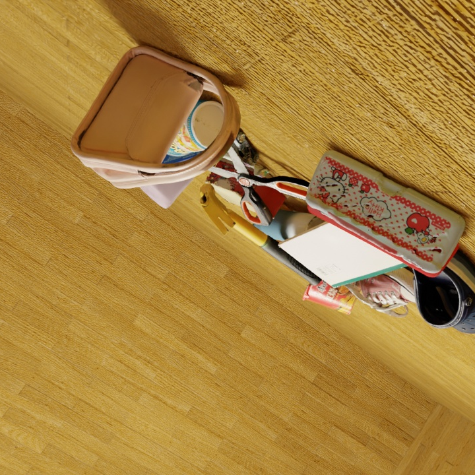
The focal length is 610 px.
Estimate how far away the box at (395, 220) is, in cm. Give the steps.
Edges: (313, 175), (455, 252)
True span across the view ≈ 20.5 cm
Apparent span = sqrt((455 - 313)^2 + (252 - 175)^2) = 162 px
Depth = focal length * true span / apparent span = 610 * 20.5 / 162 = 77.2 cm
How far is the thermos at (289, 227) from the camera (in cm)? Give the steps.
Edges: (254, 225), (323, 221)
True span across the view ≈ 13.8 cm
Apparent span = sqrt((323 - 254)^2 + (225 - 221)^2) = 69 px
Depth = focal length * true span / apparent span = 610 * 13.8 / 69 = 122.0 cm
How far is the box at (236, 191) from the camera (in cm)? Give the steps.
Edges: (216, 163), (276, 214)
True span across the view ≈ 15.4 cm
Apparent span = sqrt((276 - 216)^2 + (214 - 163)^2) = 79 px
Depth = focal length * true span / apparent span = 610 * 15.4 / 79 = 118.9 cm
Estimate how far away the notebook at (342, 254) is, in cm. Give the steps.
Edges: (279, 243), (405, 266)
True span across the view ≈ 22.7 cm
Apparent span = sqrt((405 - 279)^2 + (266 - 243)^2) = 128 px
Depth = focal length * true span / apparent span = 610 * 22.7 / 128 = 108.2 cm
